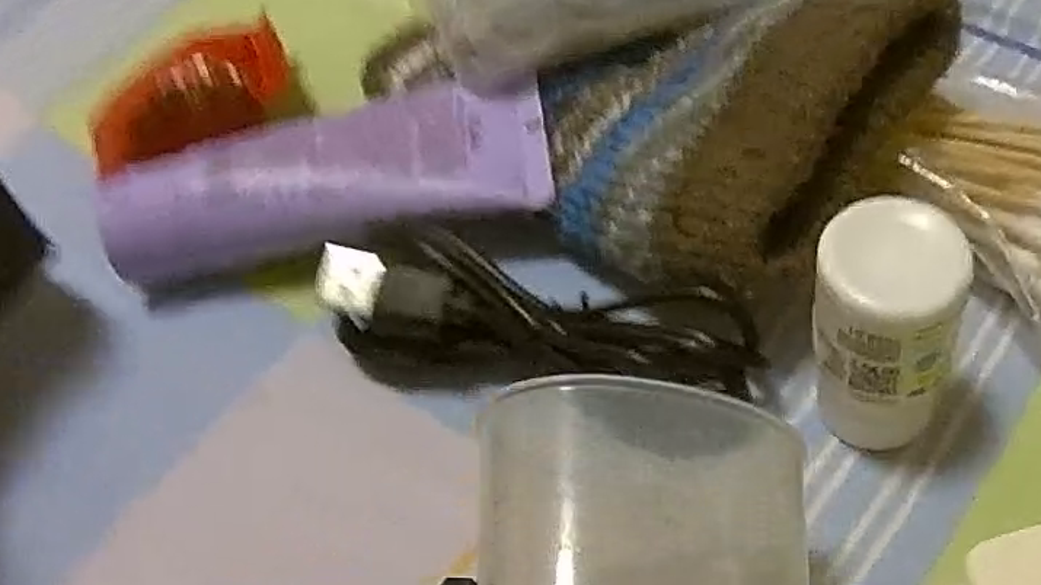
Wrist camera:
(1) If the purple tube were stacked directly on top of the white bottle located at x=890, y=258, which way would the purple tube have to shift sideways in the image: left or right?
Solution: right
(2) If this shot were displayed unmirrored, unlike a selfie preview, is the purple tube on the left or right of the white bottle located at x=890, y=258?
Solution: left
(3) Using the usual image convention with the origin at the top-left corner, which has a greater row index: the white bottle located at x=890, y=258 or the purple tube?
Solution: the white bottle
